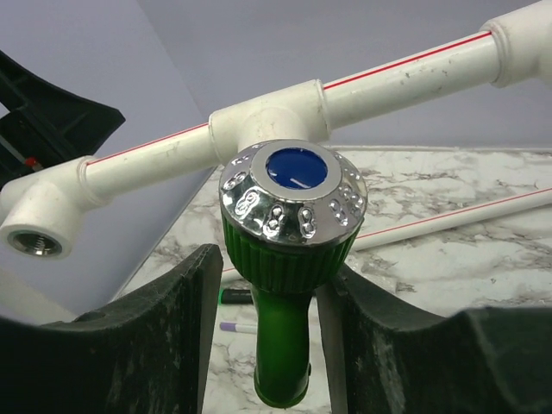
Centring the white pipe near [464, 64] horizontally in the frame: does it need to travel right or left?
Options: right | left
left
From the camera's view, to reach the white pipe near [464, 64], which way must the bright green plastic faucet near [294, 196] travel horizontally?
Options: right | left
right
In the wrist camera image, which vertical direction is the bright green plastic faucet near [294, 196] from the white pipe near [464, 64]? Reply with down or up.
Options: up | down
down
From what you can see, is the white pipe near [464, 64] narrow enough to fit between fingers opened to 1 cm?
Options: No | Yes
No
camera-relative depth of the bright green plastic faucet near [294, 196] versus the white pipe near [464, 64]: closer or farther?
Options: closer | farther
closer
